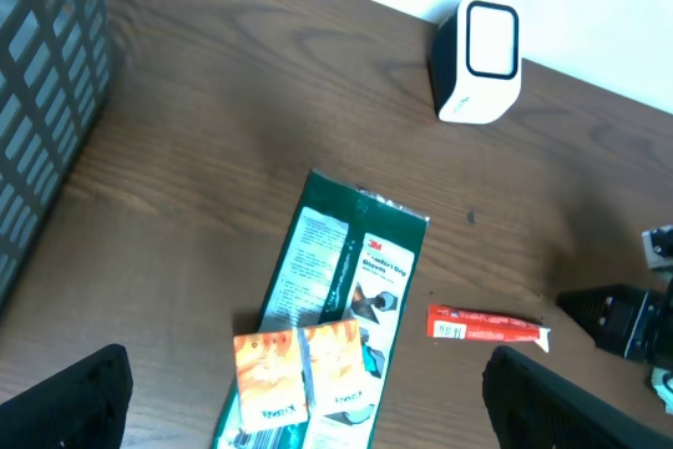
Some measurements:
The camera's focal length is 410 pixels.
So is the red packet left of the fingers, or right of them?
Right
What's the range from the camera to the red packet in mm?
437 mm
